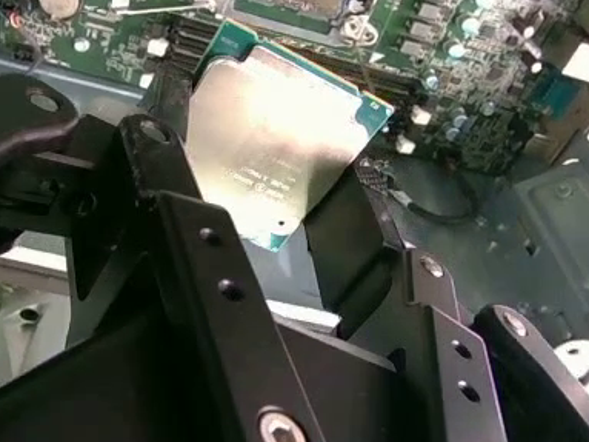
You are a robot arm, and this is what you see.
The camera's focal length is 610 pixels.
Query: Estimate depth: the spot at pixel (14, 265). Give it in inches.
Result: 8.2 in, roughly.
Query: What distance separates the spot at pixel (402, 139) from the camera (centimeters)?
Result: Estimated at 34.8 cm.
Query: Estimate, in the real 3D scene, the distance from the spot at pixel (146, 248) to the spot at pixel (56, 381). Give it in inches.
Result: Around 1.1 in, point to point.
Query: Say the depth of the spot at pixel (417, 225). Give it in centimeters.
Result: Estimated at 32.7 cm.
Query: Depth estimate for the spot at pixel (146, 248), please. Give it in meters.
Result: The camera is 0.088 m from the spot at pixel (146, 248).
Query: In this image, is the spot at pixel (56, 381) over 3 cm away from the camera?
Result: yes
